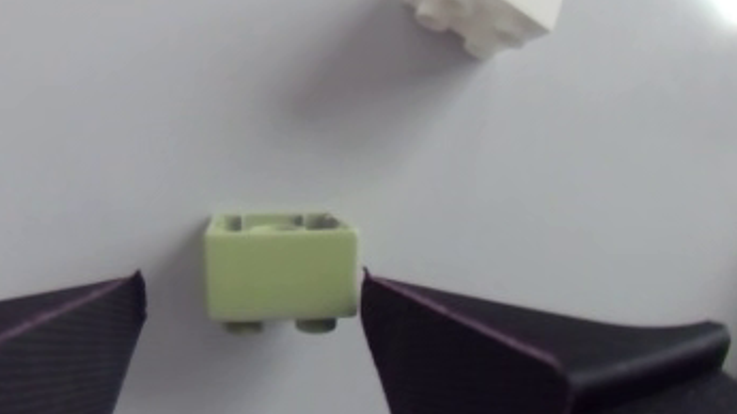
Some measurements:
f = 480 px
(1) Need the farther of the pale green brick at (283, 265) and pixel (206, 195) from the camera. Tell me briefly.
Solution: Looks like pixel (206, 195).
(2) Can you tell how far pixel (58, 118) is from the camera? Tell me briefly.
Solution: 107 millimetres or so.
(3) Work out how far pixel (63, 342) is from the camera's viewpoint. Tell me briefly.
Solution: Approximately 62 millimetres.
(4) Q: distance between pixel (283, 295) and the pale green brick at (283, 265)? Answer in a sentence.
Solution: The distance is about 6 millimetres.
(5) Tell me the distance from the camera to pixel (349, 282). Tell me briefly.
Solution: About 100 millimetres.
